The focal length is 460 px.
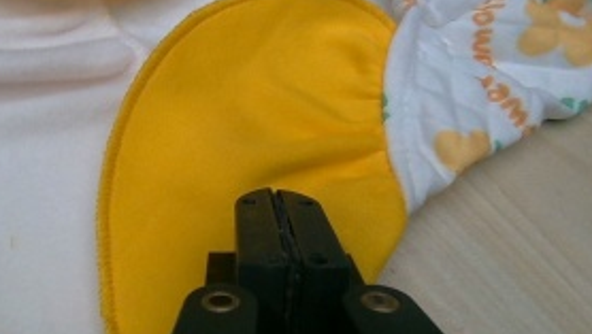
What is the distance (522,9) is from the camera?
6.15 inches

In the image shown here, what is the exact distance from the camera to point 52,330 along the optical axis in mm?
101

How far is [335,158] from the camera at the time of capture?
10.6 centimetres

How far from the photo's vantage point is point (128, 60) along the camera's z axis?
144mm

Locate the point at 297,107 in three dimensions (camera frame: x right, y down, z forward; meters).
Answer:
(0.000, -0.014, 0.114)

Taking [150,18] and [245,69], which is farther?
[150,18]

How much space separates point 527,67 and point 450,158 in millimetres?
48

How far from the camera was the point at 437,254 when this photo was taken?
12.7 centimetres

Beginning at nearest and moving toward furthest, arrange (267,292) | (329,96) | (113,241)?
(267,292) → (113,241) → (329,96)

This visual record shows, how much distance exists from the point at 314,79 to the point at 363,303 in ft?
0.21

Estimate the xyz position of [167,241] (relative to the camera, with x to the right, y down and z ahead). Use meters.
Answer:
(-0.026, 0.015, 0.091)

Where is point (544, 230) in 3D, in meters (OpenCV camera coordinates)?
(0.067, 0.018, 0.135)

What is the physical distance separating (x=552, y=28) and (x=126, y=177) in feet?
0.45

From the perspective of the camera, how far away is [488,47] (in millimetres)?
153

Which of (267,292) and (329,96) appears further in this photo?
(329,96)

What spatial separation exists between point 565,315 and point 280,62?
3.77 inches

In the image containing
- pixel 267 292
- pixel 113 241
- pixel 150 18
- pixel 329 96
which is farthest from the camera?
pixel 150 18

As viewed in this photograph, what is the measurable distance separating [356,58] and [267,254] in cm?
7.3

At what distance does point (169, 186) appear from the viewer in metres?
0.10

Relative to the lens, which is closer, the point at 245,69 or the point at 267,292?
the point at 267,292

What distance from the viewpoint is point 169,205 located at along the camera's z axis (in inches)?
3.70

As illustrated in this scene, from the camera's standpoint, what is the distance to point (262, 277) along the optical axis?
0.07 meters

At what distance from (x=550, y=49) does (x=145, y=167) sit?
0.13 meters
